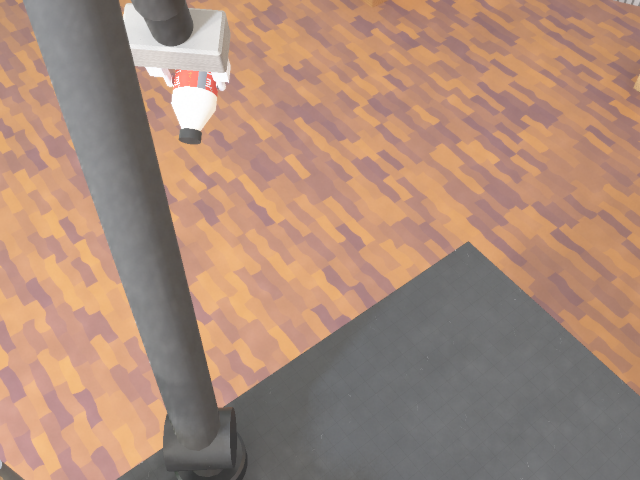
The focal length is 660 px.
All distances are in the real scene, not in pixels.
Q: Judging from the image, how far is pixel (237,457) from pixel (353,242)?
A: 139 centimeters
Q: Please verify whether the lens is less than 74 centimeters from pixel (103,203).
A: yes
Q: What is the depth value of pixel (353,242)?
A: 221 centimeters
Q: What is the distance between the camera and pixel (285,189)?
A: 235 centimeters
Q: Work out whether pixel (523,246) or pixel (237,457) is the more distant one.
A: pixel (523,246)
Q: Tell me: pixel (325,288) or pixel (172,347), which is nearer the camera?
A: pixel (172,347)
